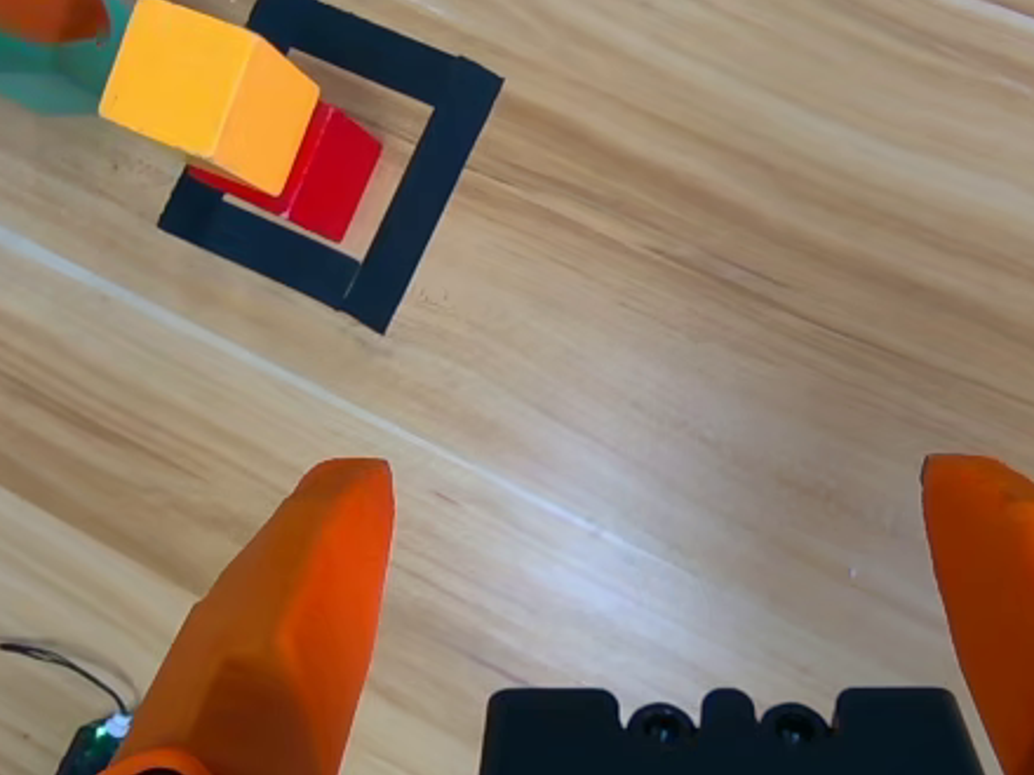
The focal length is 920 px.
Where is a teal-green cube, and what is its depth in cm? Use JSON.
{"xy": [50, 78], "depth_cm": 31.7}
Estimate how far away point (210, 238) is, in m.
0.34
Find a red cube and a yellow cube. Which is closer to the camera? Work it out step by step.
Red cube: at (337, 153), depth ≈ 31.0 cm
Yellow cube: at (196, 83), depth ≈ 26.0 cm
Compare the depths: 26.0 < 31.0
Closer to the camera: yellow cube
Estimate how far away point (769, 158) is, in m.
0.32
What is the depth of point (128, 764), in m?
0.08
